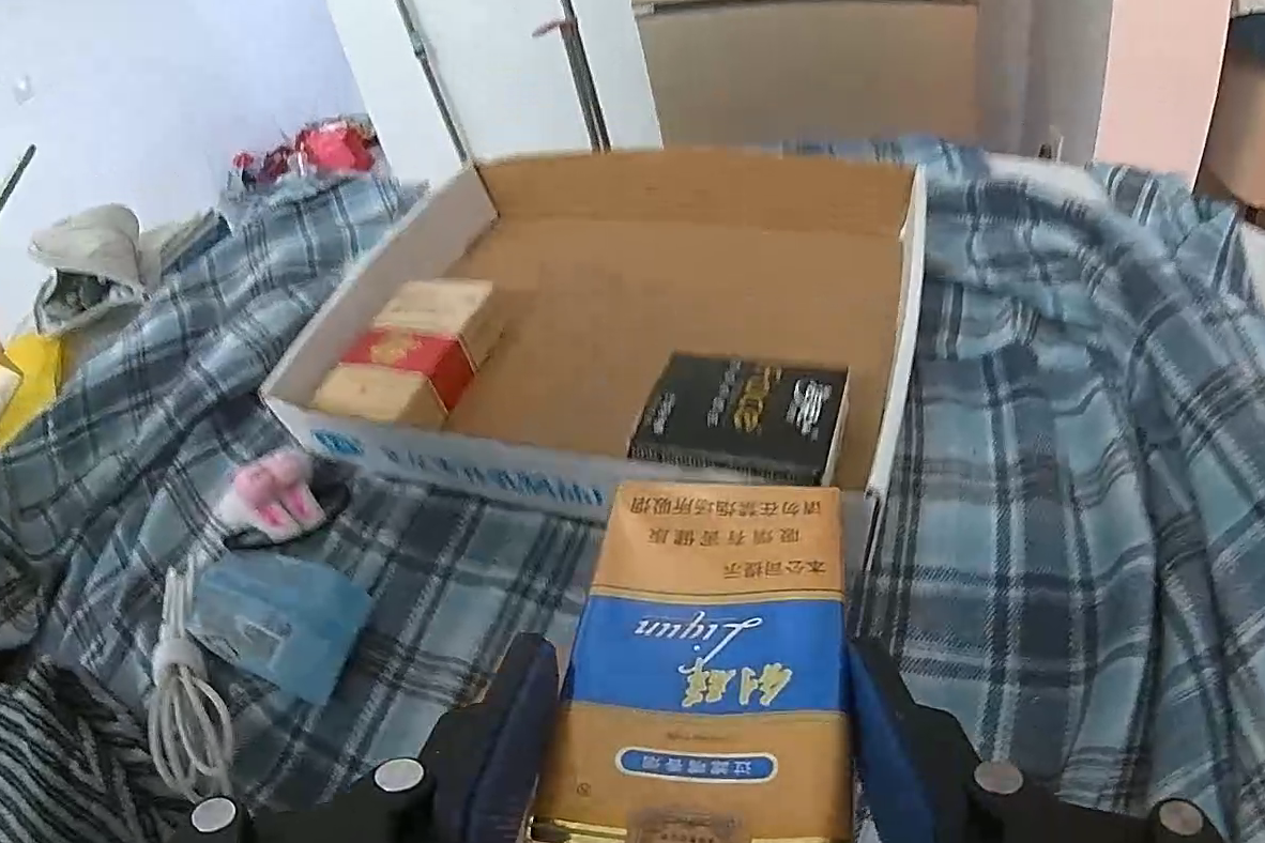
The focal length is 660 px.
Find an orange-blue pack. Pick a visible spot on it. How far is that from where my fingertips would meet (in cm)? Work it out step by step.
Where the fingertips would meet: at (695, 661), depth ≈ 12.9 cm
Orange-blue pack: at (707, 653), depth ≈ 11.8 cm
Ahead = object depth − fingertip depth = 11.8 − 12.9 = -1.1 cm
Right of the fingertips ≈ 0.2 cm
Down from the fingertips ≈ -0.5 cm
Distance = √(ahead² + right² + down²) = √((-1.1)² + 0.2² + (-0.5)²) = 1.2 cm
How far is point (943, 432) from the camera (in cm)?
22.1
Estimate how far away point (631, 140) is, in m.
1.38
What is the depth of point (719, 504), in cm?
14.7
